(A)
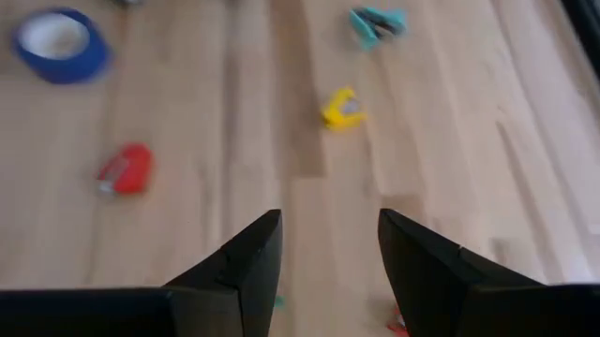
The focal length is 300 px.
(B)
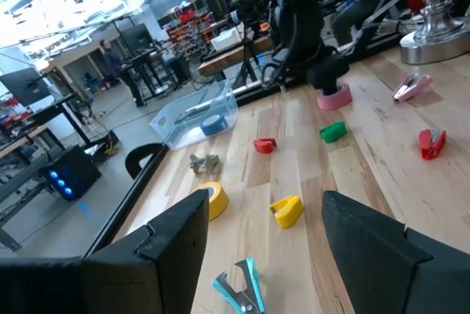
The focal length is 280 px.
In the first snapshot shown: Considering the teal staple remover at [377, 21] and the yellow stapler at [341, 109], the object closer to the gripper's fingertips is the yellow stapler.
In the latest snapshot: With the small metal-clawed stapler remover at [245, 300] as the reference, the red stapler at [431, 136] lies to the right in the picture.
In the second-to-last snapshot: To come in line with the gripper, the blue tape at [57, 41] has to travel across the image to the right.
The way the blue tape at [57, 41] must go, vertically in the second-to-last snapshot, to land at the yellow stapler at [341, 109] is down.
